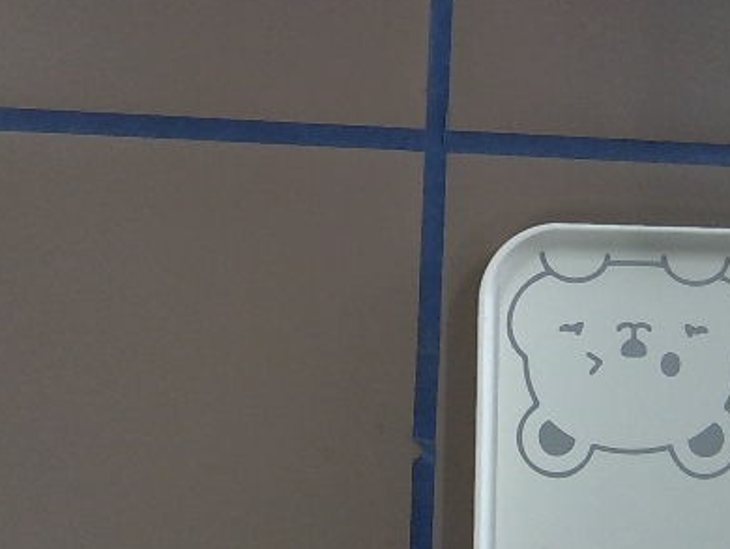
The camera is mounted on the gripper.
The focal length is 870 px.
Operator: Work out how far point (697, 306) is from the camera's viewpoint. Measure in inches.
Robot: Approx. 15.2in.
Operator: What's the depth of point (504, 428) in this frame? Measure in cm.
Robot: Approx. 37.8cm.
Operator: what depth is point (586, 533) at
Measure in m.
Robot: Approx. 0.377m.
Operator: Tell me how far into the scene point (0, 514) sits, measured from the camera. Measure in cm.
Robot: Approx. 36.8cm.
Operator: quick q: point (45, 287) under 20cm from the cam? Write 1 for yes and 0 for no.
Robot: 0
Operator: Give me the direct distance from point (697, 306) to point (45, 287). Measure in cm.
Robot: Approx. 28.5cm.
